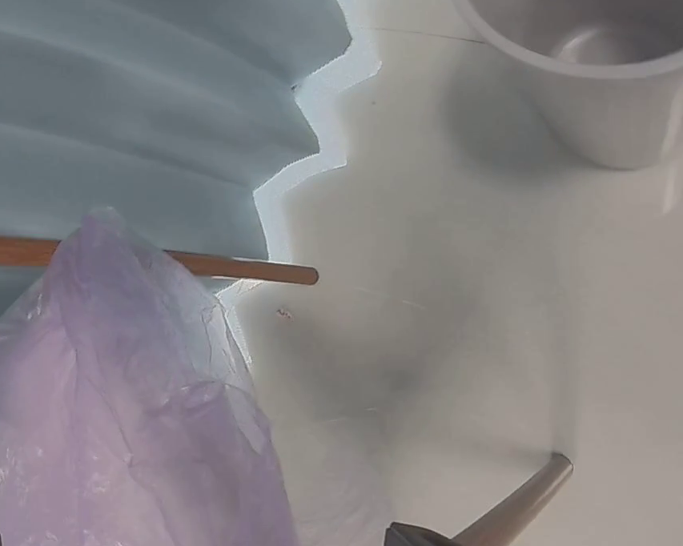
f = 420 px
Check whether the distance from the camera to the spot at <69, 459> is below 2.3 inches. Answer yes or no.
No
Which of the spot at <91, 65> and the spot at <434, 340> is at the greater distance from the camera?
spot at <434, 340>
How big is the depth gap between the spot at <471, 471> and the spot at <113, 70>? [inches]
4.3
